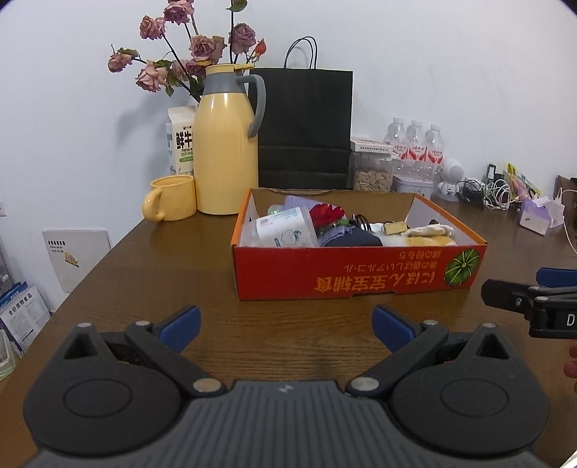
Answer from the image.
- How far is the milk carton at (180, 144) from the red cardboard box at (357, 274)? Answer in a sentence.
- I'd say 48.8cm.
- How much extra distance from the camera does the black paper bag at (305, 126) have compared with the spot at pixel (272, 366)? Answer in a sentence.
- I'd say 38.9cm.
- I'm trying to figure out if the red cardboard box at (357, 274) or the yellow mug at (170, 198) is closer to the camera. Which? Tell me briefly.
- The red cardboard box, it seems.
